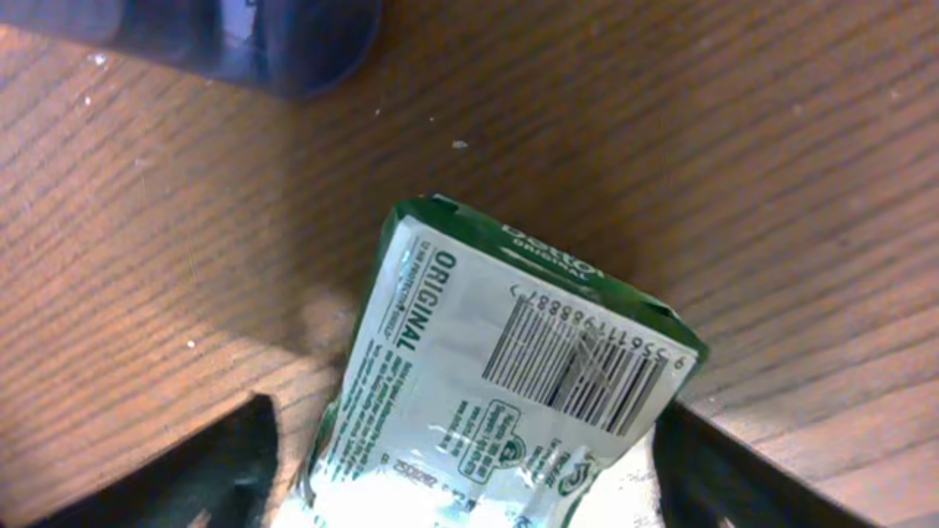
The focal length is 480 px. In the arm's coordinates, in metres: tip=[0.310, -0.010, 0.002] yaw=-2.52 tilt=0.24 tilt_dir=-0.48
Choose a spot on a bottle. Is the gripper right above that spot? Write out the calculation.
Bottle: at (282, 46)
Where the gripper would land: (464, 436)
Offset right in the image ≈ -0.039 m
Offset up in the image ≈ 0.076 m
Image right, in the arm's axes = (cos(yaw), sin(yaw)) = (cos(-2.52), sin(-2.52)) = (-0.813, -0.582)
Image up, in the arm's axes = (-sin(yaw), cos(yaw)) = (0.582, -0.813)
Move = offset right × image right + offset up × image up = -0.039 × (-0.813, -0.582) + 0.076 × (0.582, -0.813) = (0.076, -0.039) m
New position = tip + move = (0.310, -0.010) + (0.076, -0.039) = (0.386, -0.049) m
Length of the move = √(0.076² + (-0.039)²) = 0.085 m
Lined up (within 0.02 m)? 0.085 ≥ 0.02, so no
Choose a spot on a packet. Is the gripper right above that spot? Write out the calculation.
Packet: at (523, 361)
Where the gripper would land: (464, 436)
Offset right in the image ≈ 0.010 m
Offset up in the image ≈ 0.023 m
Image right, in the arm's axes = (cos(yaw), sin(yaw)) = (cos(-2.52), sin(-2.52)) = (-0.813, -0.582)
Image up, in the arm's axes = (-sin(yaw), cos(yaw)) = (0.582, -0.813)
Move = offset right × image right + offset up × image up = 0.010 × (-0.813, -0.582) + 0.023 × (0.582, -0.813) = (0.005, -0.025) m
New position = tip + move = (0.310, -0.010) + (0.005, -0.025) = (0.315, -0.035) m
Length of the move = √(0.005² + (-0.025)²) = 0.025 m
Lined up (within 0.02 m)? 0.025 ≥ 0.02, so no
